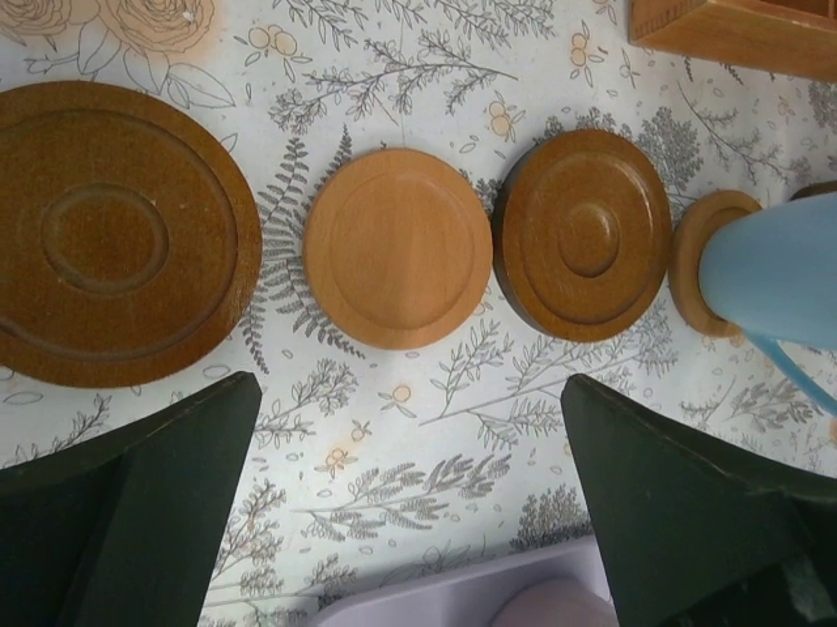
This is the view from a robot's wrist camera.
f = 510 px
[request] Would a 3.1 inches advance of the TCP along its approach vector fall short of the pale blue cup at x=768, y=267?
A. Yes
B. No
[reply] A
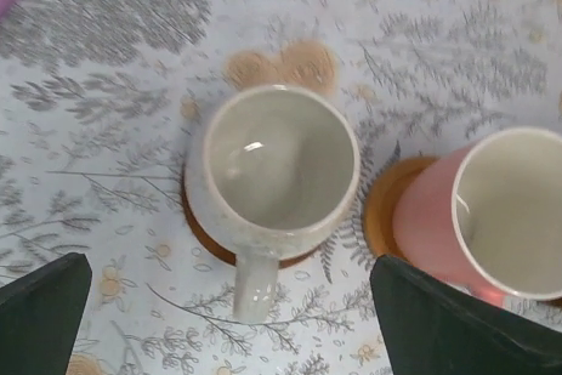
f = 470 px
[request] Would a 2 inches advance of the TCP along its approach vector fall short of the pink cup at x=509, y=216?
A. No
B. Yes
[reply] B
